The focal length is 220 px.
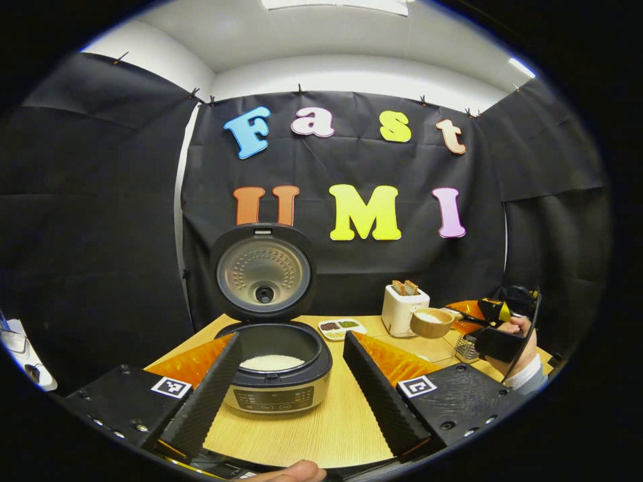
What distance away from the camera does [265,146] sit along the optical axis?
0.937 metres

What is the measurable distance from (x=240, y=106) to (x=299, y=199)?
0.734 meters

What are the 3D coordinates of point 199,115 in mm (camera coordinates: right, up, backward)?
(-681, 846, -892)

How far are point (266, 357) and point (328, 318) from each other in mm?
445

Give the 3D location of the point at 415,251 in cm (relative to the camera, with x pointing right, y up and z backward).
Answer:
(44.4, -5.3, -93.9)

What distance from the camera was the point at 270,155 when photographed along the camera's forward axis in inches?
36.96

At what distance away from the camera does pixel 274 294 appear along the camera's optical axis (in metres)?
0.452

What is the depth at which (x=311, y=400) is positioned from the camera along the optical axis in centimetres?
25.8

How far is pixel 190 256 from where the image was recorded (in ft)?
2.975

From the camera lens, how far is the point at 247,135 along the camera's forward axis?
0.929 meters

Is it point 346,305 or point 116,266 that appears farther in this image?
point 346,305

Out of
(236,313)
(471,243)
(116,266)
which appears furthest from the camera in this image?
(471,243)

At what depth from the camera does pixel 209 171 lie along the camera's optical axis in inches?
36.21

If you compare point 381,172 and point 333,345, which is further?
point 381,172

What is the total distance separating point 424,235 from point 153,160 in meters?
1.325

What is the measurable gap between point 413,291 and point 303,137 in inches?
35.69

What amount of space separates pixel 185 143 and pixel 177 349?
113.1 centimetres

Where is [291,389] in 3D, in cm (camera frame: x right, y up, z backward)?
(-3.7, -24.5, -23.9)

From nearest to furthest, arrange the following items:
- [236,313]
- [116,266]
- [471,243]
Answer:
[236,313], [116,266], [471,243]

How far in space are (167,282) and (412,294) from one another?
103.2cm

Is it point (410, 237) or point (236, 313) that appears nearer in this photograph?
point (236, 313)

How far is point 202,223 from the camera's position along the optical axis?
2.973 feet

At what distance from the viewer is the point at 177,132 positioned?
2.548ft
